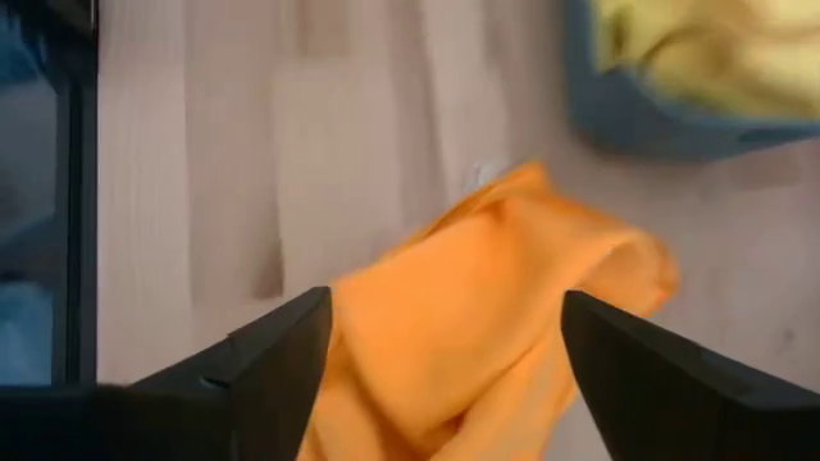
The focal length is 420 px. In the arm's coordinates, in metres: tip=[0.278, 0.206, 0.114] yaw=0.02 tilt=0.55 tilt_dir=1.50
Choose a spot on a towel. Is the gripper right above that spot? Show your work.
Towel: pixel (474, 319)
Going straight down, the gripper lands at: (428, 307)
Error right in the picture: about 0.020 m
Error up in the picture: about -0.005 m
Picture right, in the arm's axes = (cos(yaw), sin(yaw)) = (cos(0.02), sin(0.02)) = (1.000, 0.020)
Picture up, in the arm's axes = (-sin(yaw), cos(yaw)) = (-0.020, 1.000)
Move = error right * picture right + error up * picture up = 0.020 * (1.000, 0.020) + (-0.005) * (-0.020, 1.000) = (0.020, -0.005) m
Target = tip + move = (0.278, 0.206) + (0.020, -0.005) = (0.298, 0.201) m
Length of the move = sqrt(0.020^2 + (-0.005)^2) = 0.021 m
Lined up (within 0.02 m)? 0.021 >= 0.02, so no
